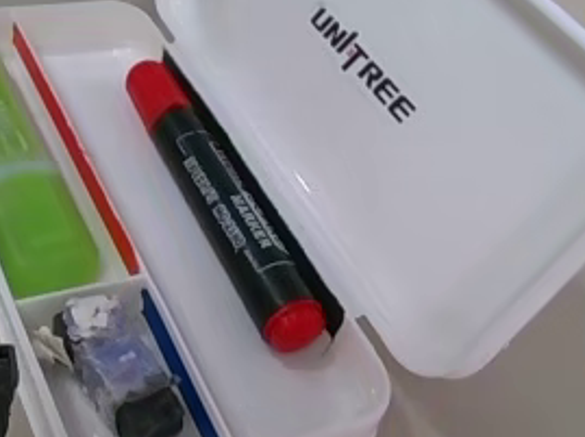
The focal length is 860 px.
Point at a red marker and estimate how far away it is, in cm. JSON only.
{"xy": [288, 316], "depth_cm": 23.3}
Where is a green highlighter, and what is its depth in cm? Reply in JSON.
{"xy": [42, 240], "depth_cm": 23.4}
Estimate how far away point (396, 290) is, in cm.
23.4
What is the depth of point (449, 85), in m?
0.22
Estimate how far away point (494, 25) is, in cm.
20.9
